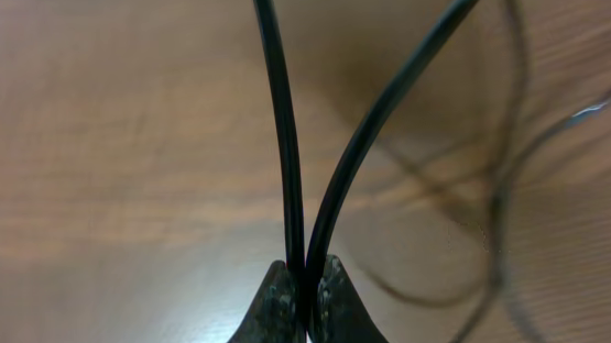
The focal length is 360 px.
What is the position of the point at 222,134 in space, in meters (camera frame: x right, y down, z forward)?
(-0.064, -0.029, 0.275)

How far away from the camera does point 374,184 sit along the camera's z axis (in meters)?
0.271

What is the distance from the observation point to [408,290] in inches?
10.41

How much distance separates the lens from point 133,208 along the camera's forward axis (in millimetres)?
272

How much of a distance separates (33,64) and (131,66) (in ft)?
0.271

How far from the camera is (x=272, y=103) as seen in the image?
0.904 ft

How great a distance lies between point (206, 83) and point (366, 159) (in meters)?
0.138

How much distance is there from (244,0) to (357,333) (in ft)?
0.927

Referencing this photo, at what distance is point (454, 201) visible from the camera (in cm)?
26.9

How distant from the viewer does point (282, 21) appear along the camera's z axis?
281 mm

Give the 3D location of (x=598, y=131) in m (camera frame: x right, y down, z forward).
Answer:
(0.220, -0.030, 0.271)

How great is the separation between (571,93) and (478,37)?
82mm

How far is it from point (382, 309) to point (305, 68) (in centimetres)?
19.1

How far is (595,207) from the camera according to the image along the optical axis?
10.50 inches

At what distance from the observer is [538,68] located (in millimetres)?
275

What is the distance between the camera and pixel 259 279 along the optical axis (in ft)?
0.876

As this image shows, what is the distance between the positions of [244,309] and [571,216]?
0.824ft

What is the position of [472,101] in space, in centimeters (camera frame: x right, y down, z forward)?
(12.8, -5.3, 27.4)
